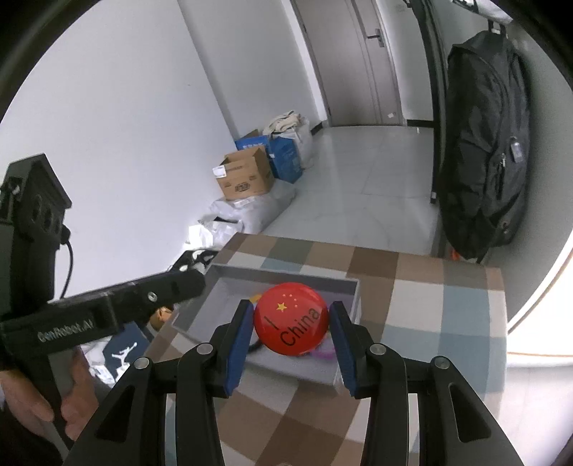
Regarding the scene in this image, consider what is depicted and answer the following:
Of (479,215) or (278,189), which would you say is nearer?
(479,215)

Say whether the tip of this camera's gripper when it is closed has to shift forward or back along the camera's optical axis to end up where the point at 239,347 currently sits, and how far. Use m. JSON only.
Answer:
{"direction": "back", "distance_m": 0.045}

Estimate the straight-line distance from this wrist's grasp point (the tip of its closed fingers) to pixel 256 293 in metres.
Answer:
0.151

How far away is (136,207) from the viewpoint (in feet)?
2.662

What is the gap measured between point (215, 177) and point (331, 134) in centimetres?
141.4

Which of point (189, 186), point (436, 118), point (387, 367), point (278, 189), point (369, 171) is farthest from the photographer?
point (369, 171)

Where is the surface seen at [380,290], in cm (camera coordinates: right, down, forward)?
(10.5, 4.9, 24.3)

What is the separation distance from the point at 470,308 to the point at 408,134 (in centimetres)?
202.0

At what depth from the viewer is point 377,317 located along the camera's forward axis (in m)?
0.221

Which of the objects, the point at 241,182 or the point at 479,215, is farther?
the point at 241,182

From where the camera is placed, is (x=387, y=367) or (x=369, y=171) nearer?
(x=387, y=367)

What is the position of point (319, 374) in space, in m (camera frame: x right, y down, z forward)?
(0.027, 0.122, 0.191)

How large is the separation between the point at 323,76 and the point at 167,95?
5.790ft

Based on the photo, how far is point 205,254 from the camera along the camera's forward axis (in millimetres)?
981

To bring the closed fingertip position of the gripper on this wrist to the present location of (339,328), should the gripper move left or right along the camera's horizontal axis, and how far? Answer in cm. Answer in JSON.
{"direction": "right", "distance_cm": 2.0}

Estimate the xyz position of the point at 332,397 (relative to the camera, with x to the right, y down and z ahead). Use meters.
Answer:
(0.038, 0.139, 0.171)

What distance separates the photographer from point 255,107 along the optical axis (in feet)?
4.403

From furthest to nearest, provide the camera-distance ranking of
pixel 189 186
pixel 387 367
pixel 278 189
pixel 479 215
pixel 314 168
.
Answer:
pixel 314 168, pixel 278 189, pixel 189 186, pixel 479 215, pixel 387 367

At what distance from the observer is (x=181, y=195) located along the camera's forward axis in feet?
3.303

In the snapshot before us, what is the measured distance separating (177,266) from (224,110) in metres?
0.965

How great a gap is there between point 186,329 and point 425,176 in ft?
4.487

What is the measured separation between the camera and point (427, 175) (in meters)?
1.104

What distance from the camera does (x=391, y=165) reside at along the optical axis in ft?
4.188

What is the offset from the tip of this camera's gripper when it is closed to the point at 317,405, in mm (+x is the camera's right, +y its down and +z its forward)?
(23, 111, 41)

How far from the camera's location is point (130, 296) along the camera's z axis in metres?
0.087

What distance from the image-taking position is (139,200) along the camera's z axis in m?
0.816

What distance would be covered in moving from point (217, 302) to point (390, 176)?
1261 mm
